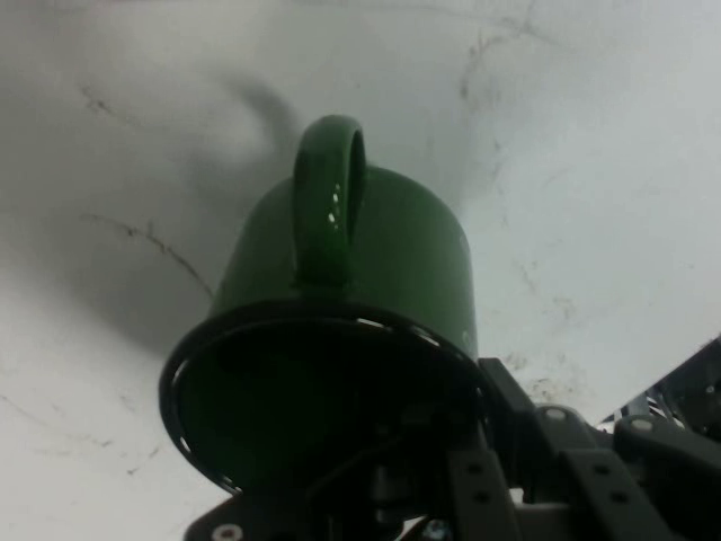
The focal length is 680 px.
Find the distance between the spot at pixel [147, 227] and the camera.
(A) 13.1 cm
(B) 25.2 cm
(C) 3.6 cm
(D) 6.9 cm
B

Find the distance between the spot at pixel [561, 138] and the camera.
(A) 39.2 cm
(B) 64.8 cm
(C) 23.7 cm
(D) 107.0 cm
C

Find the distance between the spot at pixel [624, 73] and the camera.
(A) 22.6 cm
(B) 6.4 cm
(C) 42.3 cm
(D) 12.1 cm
A

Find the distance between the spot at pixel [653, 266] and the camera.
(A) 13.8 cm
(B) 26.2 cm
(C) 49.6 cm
B

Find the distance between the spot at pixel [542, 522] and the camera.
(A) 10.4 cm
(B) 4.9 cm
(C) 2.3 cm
A

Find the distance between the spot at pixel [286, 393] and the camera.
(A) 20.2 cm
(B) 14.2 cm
A

